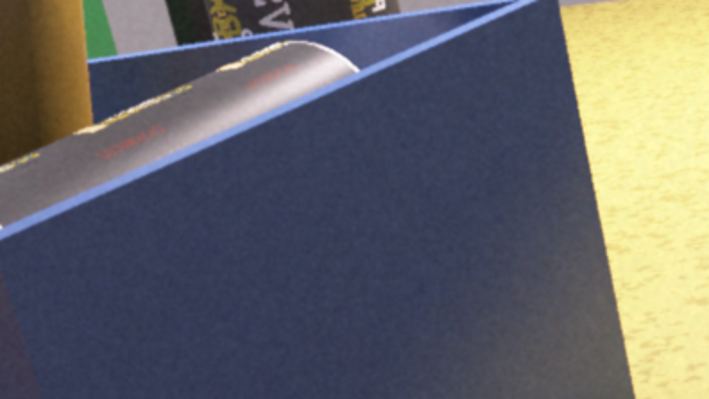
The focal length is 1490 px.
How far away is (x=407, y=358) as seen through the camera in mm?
333

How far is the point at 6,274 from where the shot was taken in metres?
0.245

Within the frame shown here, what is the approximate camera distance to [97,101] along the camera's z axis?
1.629 feet

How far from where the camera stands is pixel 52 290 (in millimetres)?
252

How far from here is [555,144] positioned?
1.288 feet

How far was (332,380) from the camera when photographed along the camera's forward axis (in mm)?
311

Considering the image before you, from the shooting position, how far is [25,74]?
392 mm

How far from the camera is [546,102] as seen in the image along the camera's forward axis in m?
0.390

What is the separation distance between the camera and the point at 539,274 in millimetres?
382

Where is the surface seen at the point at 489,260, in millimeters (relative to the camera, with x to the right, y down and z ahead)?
(33, 15, 363)
